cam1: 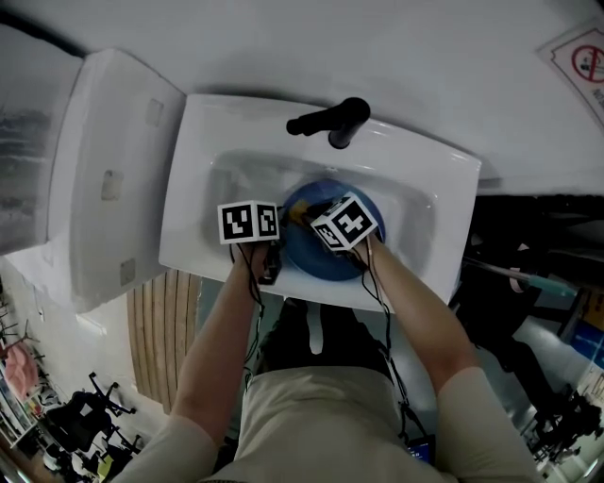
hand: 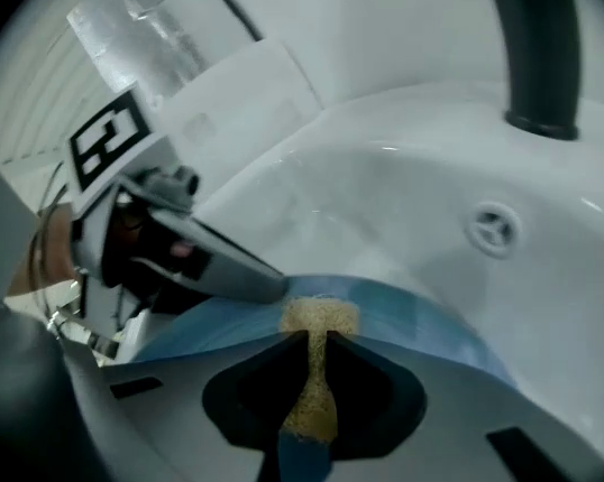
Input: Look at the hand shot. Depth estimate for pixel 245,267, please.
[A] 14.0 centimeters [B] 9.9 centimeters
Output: [B] 9.9 centimeters
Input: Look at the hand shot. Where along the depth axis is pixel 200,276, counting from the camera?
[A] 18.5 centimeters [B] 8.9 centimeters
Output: [B] 8.9 centimeters
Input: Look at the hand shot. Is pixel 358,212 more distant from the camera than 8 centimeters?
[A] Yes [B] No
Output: [A] Yes
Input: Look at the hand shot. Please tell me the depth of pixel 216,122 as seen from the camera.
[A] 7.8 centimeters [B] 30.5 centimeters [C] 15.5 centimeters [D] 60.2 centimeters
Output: [B] 30.5 centimeters
